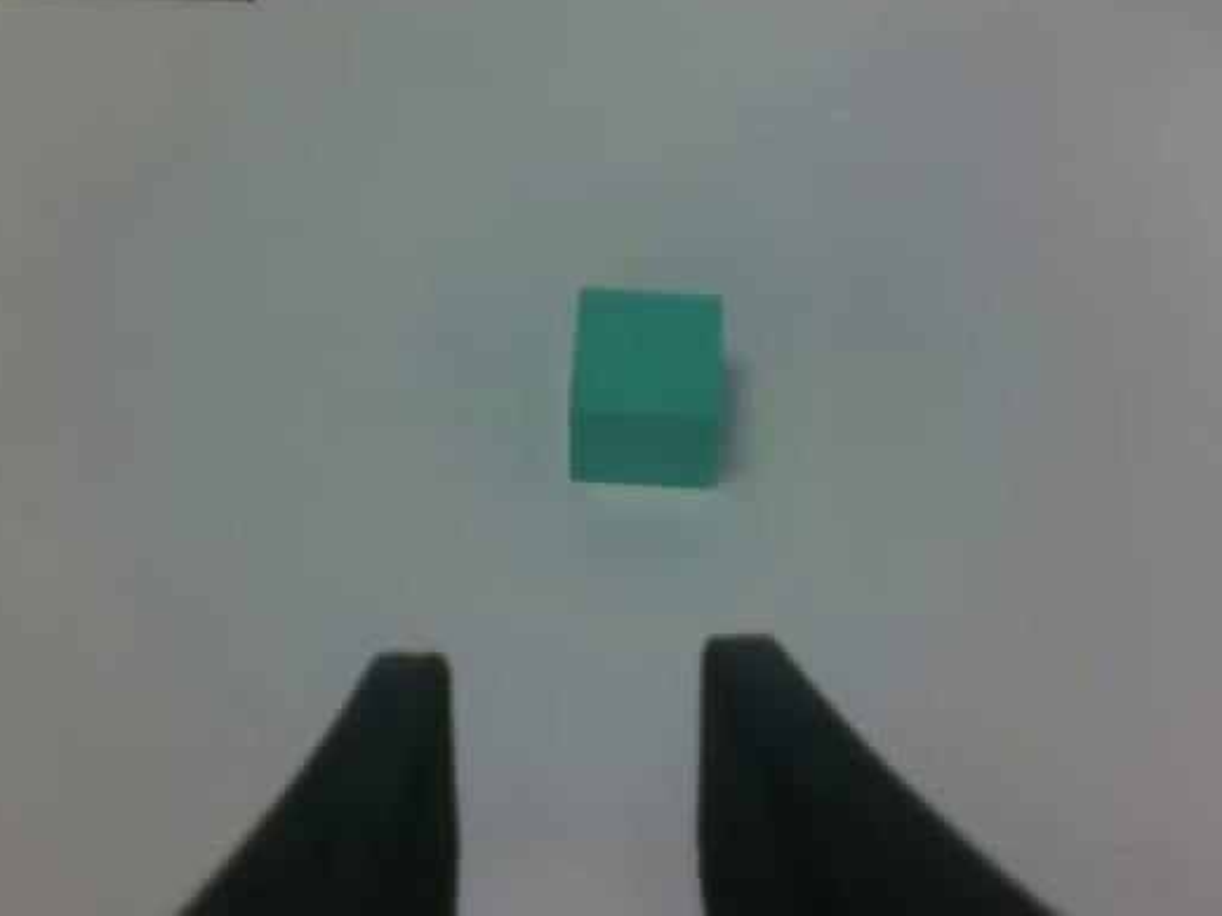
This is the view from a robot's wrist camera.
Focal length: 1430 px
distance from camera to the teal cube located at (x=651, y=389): 0.380 m
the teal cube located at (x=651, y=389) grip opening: 0.042 m
